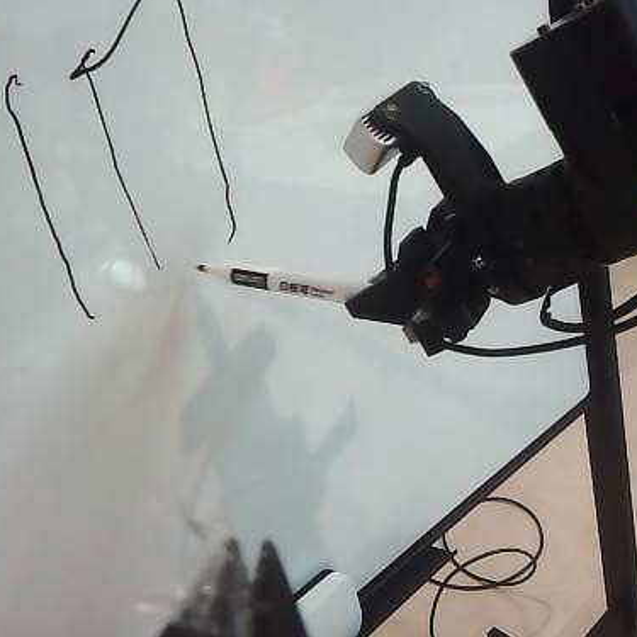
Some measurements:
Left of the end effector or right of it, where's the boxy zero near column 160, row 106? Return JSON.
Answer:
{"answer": "left"}
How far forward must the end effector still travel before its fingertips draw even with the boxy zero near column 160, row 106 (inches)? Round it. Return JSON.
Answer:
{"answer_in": 16}
